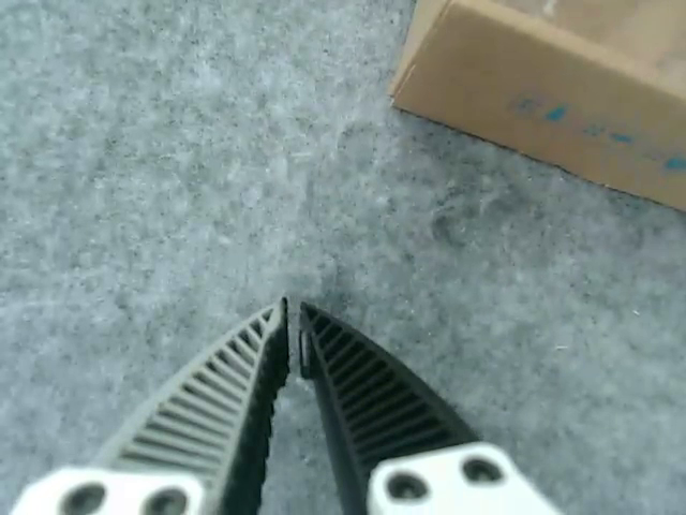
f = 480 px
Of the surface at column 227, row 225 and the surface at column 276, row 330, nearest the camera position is the surface at column 276, row 330.
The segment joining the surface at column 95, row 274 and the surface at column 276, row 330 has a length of 6 centimeters.
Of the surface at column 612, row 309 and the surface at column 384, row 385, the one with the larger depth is the surface at column 612, row 309.
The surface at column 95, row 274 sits 14 centimeters from the camera.
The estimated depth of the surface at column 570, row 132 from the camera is 14 centimeters.
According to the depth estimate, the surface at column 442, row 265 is 15 centimeters from the camera.
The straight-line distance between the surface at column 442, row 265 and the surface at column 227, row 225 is 7 centimeters.
